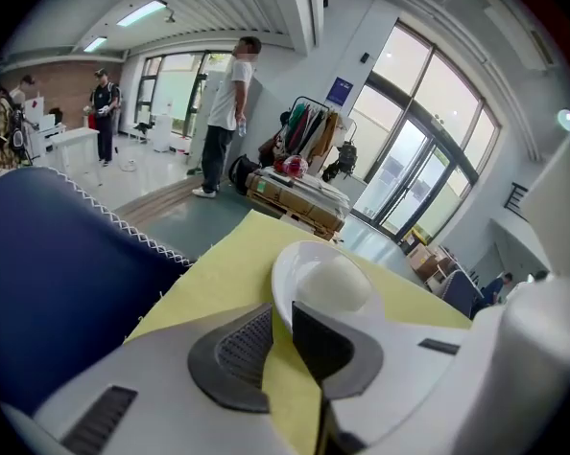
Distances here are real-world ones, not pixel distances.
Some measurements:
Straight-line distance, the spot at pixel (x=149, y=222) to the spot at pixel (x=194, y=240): 0.5 m.
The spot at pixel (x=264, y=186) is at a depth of 1.6 m.
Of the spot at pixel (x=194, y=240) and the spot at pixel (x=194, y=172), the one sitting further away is the spot at pixel (x=194, y=172).
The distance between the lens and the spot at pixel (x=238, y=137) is 2.3 m.
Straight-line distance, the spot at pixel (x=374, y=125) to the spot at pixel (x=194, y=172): 3.4 m.
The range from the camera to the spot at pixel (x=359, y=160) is 2.5 m.
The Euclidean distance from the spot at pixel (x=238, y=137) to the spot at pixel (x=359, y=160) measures 2.3 m.
